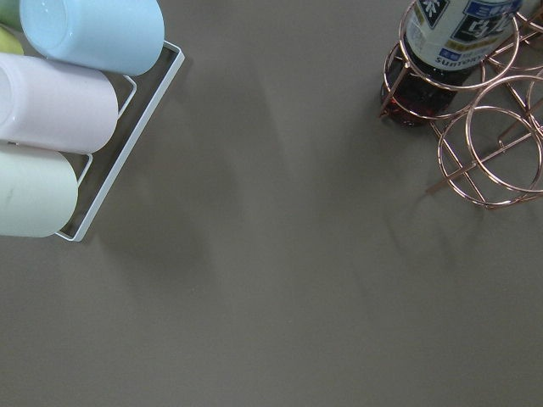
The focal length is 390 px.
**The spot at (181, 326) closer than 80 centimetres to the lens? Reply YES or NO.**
YES

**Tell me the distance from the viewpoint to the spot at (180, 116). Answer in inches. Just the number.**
16.6

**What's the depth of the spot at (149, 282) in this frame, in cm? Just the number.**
39.9

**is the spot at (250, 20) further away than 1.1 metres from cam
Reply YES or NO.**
NO

